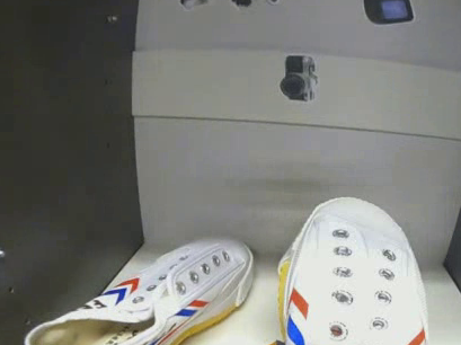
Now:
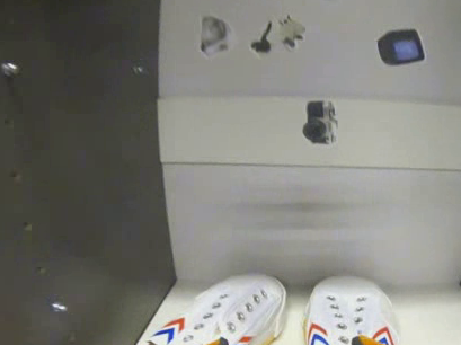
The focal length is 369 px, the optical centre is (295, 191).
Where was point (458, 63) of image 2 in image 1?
[449, 26]
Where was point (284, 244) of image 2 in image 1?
[257, 207]
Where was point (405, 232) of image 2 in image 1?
[385, 202]
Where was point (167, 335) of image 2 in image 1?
[117, 295]
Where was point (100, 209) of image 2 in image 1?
[59, 157]
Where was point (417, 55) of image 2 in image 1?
[406, 15]
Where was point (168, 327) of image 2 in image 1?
[120, 287]
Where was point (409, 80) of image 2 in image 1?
[396, 40]
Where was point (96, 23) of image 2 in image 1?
out of view
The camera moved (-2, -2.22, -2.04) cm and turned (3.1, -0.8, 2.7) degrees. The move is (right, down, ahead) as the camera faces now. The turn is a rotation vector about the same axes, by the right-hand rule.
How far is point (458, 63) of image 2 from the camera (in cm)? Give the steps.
Match in image 1: (449, 26)
Lens distortion: too large to triangulate
Depth by eye ~ 31.5 cm
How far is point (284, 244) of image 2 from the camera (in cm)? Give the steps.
Match in image 1: (257, 207)
Lens distortion: too large to triangulate
Depth by eye ~ 37.6 cm
